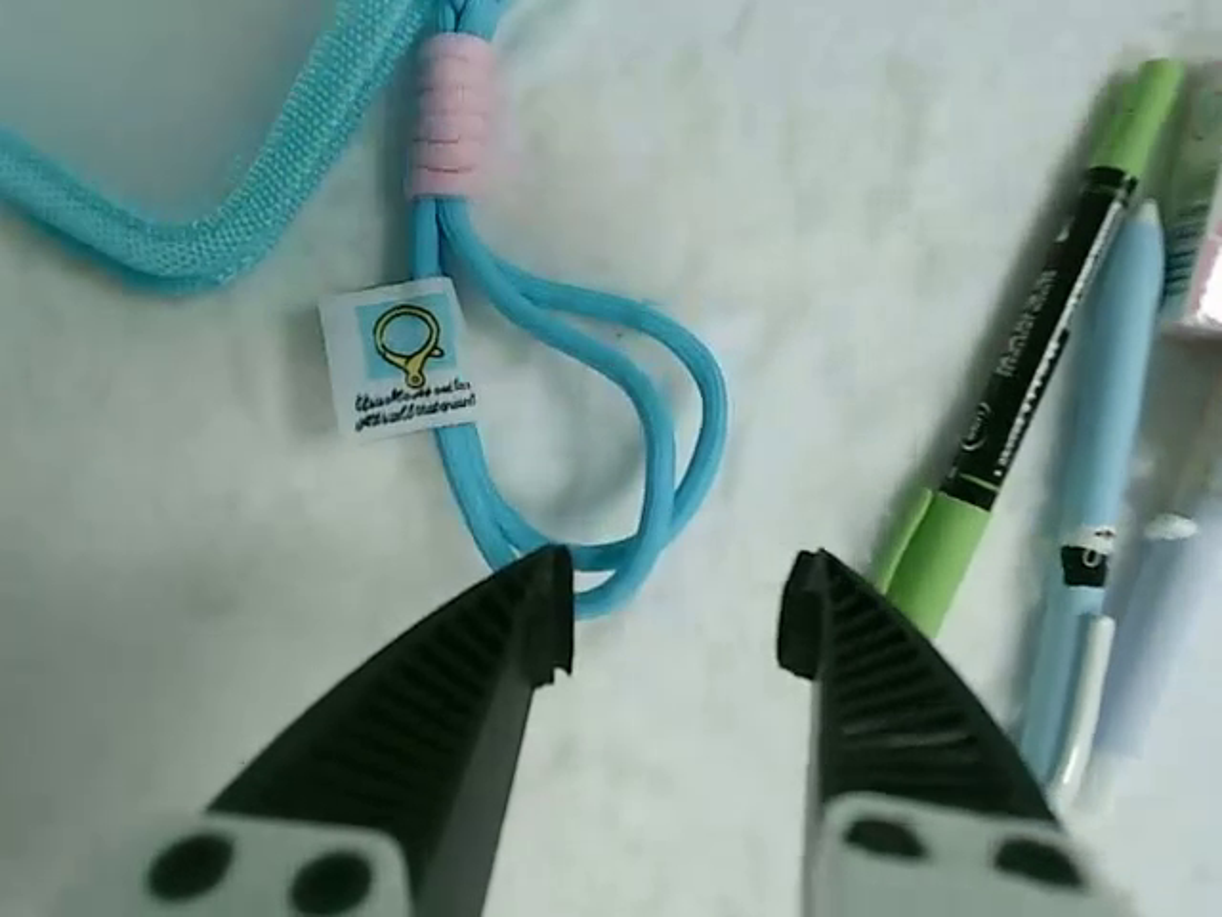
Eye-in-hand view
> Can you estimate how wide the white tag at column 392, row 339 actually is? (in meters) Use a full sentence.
The white tag at column 392, row 339 measures 0.026 m across.
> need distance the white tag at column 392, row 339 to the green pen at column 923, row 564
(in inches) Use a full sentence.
The Euclidean distance from the white tag at column 392, row 339 to the green pen at column 923, row 564 measures 4.8 in.
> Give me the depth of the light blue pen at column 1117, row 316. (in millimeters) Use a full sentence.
Measured from the camera, the light blue pen at column 1117, row 316 is 186 mm away.
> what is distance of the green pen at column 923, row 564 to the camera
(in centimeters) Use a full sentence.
From where the picture was taken, the green pen at column 923, row 564 is about 18.8 cm away.
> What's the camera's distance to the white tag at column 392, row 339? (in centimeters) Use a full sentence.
The white tag at column 392, row 339 sits 17.1 cm from the camera.
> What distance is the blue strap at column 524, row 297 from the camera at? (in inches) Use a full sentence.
From the lens, the blue strap at column 524, row 297 is about 6.8 in away.
